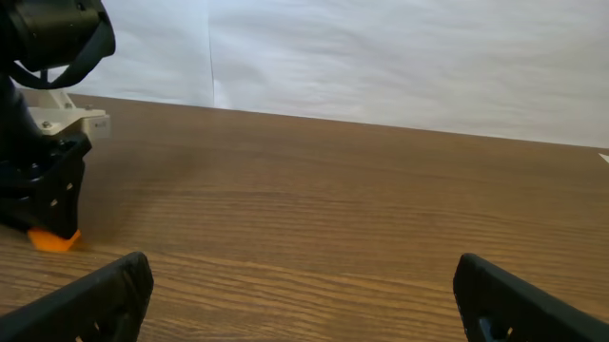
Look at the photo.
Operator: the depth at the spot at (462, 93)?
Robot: approx. 579 millimeters
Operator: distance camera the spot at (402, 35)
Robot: approx. 533 millimeters
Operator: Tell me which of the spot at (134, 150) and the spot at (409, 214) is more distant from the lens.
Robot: the spot at (134, 150)
